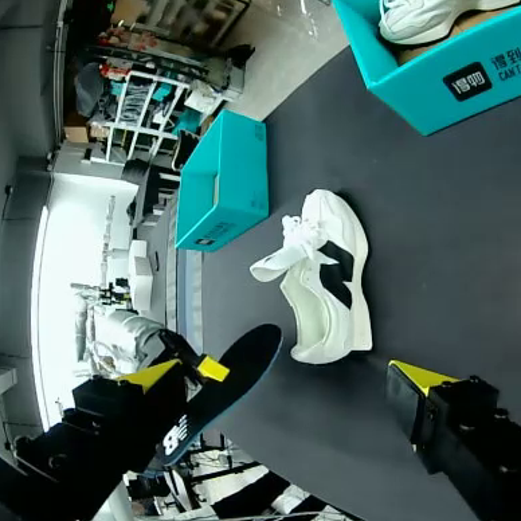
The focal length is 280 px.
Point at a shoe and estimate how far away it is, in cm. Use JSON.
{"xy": [321, 258], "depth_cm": 41.4}
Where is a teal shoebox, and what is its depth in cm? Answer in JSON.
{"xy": [226, 180], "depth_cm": 62.7}
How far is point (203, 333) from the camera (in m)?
1.00
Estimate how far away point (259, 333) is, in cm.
42.0
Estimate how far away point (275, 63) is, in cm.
227.8
